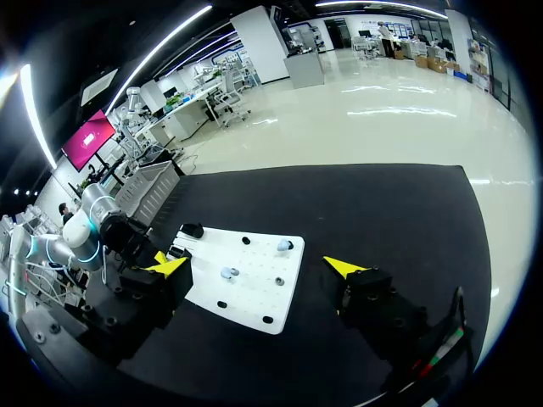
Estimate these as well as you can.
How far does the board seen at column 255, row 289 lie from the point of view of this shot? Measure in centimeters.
That's 25.0cm.
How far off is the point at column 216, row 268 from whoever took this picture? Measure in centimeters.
Approximately 30.0cm.
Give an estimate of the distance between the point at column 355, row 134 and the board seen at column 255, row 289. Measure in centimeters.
Close to 188.3cm.
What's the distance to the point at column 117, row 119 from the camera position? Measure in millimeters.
2002mm, roughly.
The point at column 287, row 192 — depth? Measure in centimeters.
Somewhere near 36.5cm.
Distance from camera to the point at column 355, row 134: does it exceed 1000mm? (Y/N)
Y
